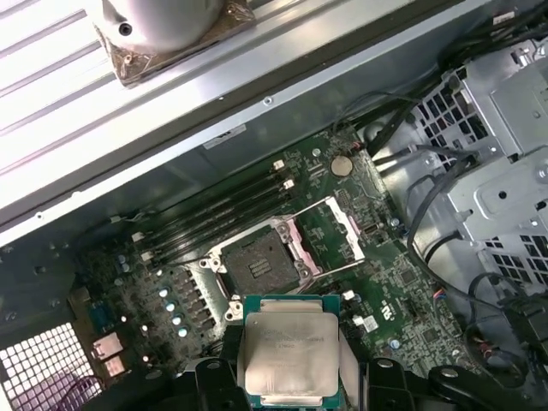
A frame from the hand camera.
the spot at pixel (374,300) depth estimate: 321 mm
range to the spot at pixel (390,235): 325 mm
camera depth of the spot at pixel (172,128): 181 mm
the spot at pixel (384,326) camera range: 320 mm
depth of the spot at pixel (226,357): 125 mm
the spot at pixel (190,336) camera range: 322 mm
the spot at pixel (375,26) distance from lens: 184 mm
